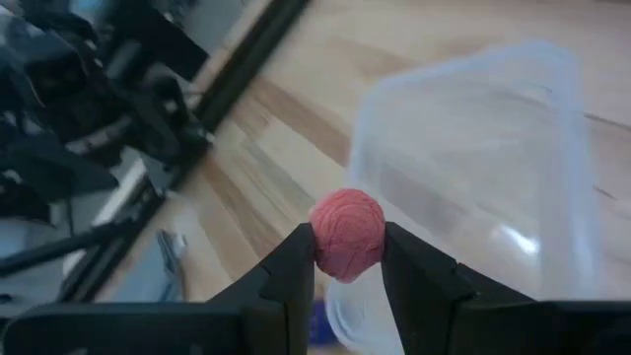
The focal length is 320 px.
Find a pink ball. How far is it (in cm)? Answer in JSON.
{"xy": [347, 220], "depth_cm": 9.9}
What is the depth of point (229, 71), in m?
0.52
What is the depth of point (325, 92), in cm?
38.9
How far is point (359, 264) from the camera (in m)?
0.10
